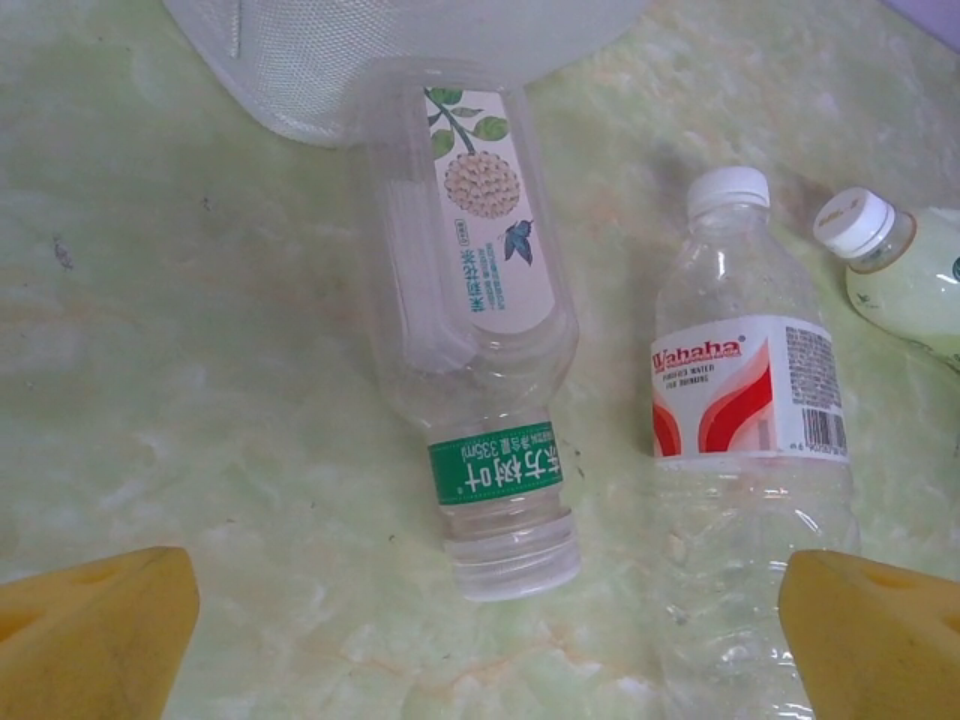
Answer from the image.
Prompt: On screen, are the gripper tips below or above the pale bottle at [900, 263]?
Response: Below.

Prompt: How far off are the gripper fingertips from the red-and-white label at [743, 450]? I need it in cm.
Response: 13.3 cm.

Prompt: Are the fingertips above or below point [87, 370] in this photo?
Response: Below.

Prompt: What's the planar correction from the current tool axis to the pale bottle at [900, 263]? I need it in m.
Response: 0.194 m to the right and 0.022 m down.

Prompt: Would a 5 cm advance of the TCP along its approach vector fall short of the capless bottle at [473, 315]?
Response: Yep.

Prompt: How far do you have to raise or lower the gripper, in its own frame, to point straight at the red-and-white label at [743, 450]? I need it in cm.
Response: 5.0 cm down.

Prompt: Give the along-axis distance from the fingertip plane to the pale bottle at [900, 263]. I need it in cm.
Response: 19.8 cm.

